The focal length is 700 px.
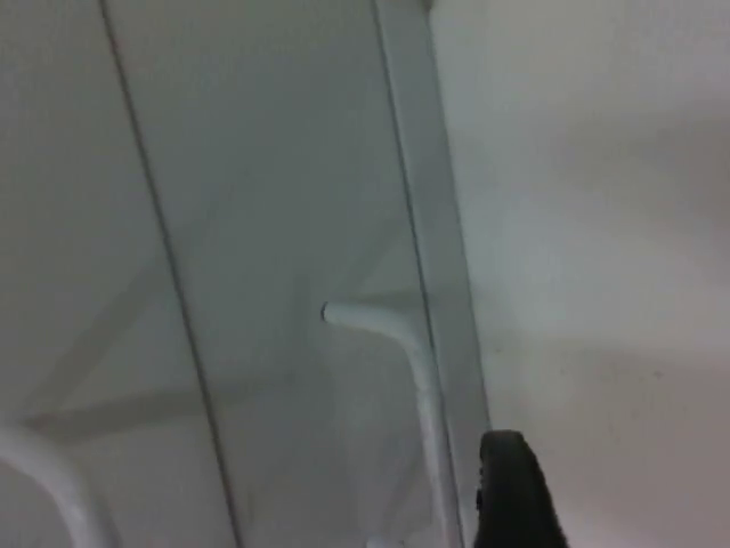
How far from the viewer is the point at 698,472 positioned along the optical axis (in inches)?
6.94

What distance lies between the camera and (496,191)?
197 mm

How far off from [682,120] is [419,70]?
0.230ft

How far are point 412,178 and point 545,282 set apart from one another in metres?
0.047

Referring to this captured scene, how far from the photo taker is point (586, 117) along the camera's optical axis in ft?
0.569

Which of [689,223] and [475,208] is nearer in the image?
[689,223]

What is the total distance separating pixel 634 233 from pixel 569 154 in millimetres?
26

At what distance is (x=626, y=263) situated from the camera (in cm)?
17.6

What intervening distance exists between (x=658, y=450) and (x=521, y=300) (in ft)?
0.173

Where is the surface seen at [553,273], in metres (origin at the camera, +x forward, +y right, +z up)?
(0.191, 0.050, 0.004)

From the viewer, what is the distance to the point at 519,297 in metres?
0.201

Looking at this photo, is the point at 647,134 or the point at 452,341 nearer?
the point at 647,134

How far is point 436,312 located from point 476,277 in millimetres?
20

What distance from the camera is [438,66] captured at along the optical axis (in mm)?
200

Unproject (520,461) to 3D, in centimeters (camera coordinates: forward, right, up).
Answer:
(10.4, 2.2, -2.6)

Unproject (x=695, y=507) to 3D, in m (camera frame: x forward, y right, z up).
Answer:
(0.179, 0.083, -0.056)

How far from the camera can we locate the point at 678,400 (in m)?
0.175

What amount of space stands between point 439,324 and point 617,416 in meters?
0.053

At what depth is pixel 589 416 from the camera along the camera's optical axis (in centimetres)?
19.5

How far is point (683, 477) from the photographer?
0.180 meters
